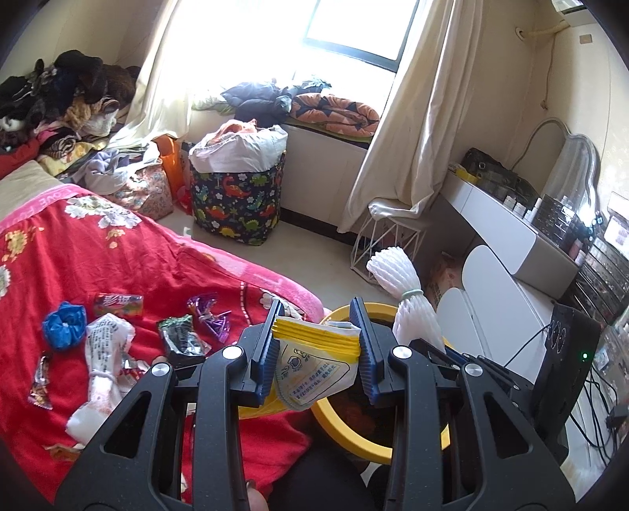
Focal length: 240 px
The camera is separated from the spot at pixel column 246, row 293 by 14.3 inches.
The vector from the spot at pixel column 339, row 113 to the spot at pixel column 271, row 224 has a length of 31.8 inches.
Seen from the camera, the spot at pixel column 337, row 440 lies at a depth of 8.2 inches.
